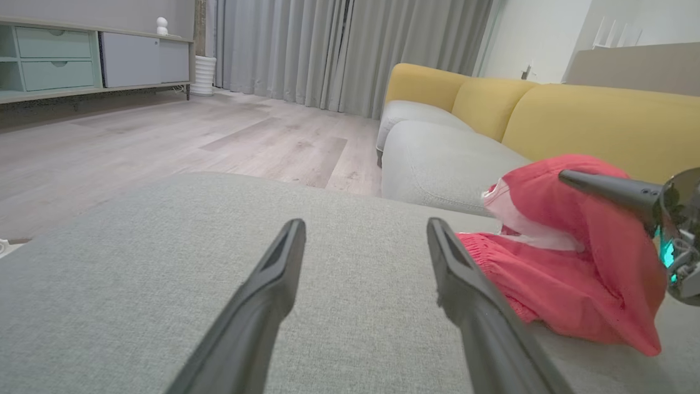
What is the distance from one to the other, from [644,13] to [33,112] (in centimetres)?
336.1

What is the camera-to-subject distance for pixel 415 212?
45.4 centimetres

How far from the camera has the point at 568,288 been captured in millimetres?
235

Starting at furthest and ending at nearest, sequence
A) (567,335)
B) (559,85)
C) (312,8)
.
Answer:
(312,8)
(559,85)
(567,335)

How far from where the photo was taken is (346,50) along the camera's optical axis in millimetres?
3444

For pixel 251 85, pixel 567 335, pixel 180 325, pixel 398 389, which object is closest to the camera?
pixel 398 389

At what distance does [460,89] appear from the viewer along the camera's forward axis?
2.569 meters

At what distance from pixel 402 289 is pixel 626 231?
180mm

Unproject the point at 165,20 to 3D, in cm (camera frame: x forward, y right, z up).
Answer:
(249.2, -148.6, 141.9)

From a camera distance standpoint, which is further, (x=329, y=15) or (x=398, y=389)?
(x=329, y=15)

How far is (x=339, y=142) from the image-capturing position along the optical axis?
2.308 metres

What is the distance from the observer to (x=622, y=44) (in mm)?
1510

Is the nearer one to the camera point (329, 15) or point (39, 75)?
point (39, 75)

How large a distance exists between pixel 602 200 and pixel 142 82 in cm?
260.3

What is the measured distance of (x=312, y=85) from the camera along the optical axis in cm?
360.0

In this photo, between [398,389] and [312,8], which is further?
[312,8]

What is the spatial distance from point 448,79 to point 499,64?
49.9 centimetres

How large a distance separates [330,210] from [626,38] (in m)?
2.056

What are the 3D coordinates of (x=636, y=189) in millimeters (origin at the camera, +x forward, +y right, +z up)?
(206, 208, 6)

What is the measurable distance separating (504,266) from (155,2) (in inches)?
126.66

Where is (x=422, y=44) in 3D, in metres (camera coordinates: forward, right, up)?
(3.364, 0.800, 1.686)

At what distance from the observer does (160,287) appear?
0.240 meters

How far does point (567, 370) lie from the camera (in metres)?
0.217
